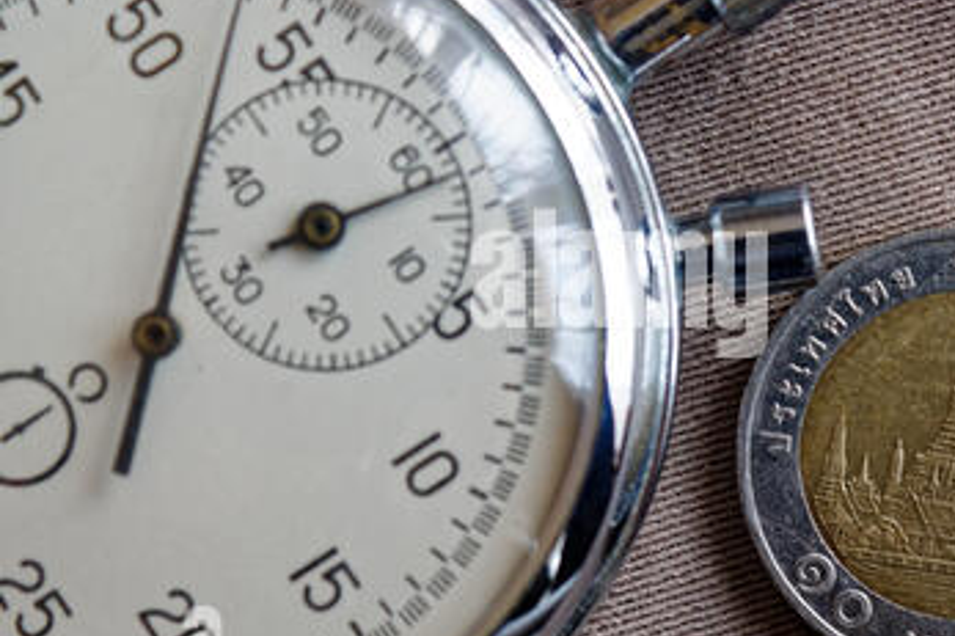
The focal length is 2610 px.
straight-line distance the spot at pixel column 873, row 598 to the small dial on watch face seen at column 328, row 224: 4.0cm
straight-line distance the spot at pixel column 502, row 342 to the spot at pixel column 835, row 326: 2.3cm
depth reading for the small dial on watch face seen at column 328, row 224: 14.1cm
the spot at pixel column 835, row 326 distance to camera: 15.5cm
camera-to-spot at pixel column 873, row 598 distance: 15.5cm
